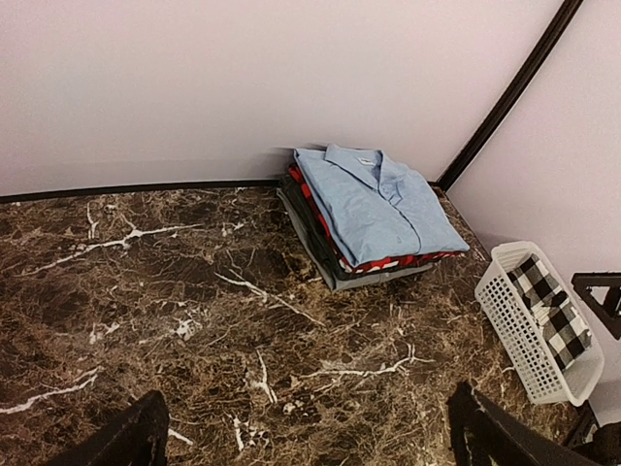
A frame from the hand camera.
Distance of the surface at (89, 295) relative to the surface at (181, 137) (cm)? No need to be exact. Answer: 27 cm
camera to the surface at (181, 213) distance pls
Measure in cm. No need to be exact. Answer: 50 cm
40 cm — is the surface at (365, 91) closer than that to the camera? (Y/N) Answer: N
